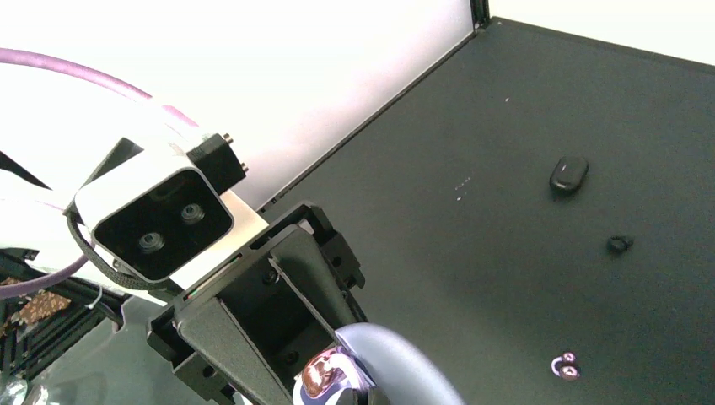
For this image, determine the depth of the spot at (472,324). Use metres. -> 0.464
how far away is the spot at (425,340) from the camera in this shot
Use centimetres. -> 47.3
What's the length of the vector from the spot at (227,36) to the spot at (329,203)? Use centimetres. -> 32.6
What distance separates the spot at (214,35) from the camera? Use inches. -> 22.6
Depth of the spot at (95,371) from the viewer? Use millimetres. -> 646
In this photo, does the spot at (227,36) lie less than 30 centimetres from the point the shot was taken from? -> nope
